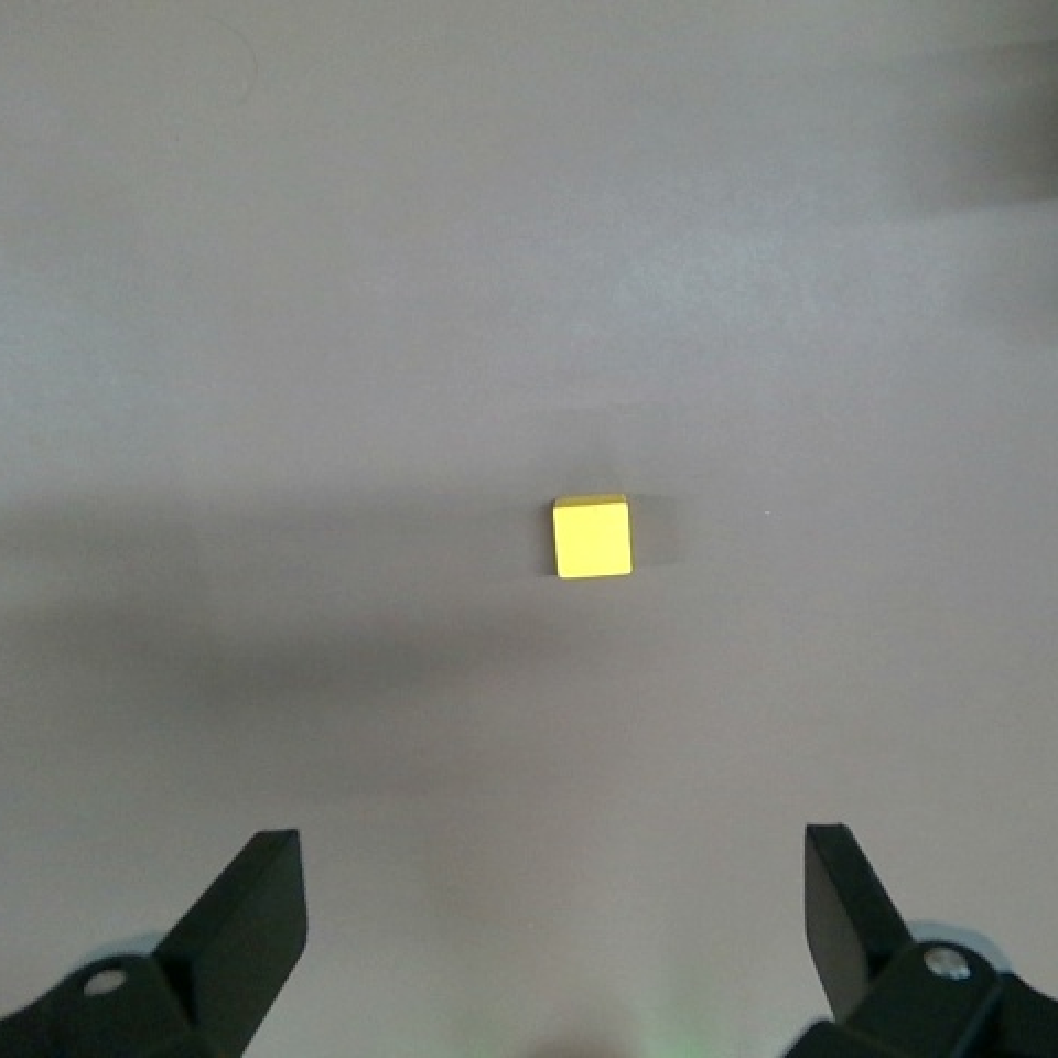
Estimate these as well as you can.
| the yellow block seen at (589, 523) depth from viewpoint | 566 mm |
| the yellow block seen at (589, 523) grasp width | 48 mm |
